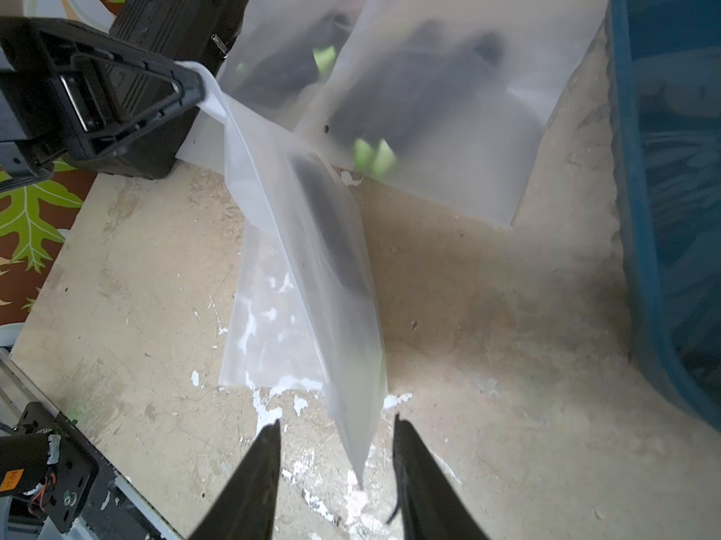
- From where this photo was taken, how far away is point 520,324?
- 245 millimeters
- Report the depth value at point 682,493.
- 194 millimeters
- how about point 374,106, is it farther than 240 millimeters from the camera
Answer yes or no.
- Yes
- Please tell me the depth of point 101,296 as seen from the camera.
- 439 millimeters
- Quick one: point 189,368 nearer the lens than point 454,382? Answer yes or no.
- No
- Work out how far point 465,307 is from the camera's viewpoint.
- 262 millimeters
